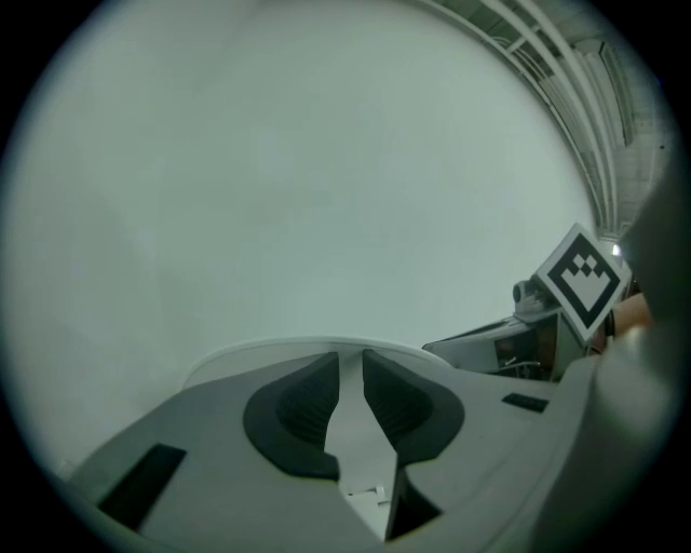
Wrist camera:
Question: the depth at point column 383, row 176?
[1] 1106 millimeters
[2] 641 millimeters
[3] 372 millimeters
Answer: 3

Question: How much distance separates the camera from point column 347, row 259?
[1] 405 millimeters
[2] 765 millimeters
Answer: 1

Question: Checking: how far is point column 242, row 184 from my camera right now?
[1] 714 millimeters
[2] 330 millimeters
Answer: 2

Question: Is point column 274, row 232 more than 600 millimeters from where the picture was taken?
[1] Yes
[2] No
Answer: 2

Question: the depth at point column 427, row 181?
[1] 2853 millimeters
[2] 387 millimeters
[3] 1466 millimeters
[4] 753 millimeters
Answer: 2

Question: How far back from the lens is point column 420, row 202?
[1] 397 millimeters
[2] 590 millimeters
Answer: 1

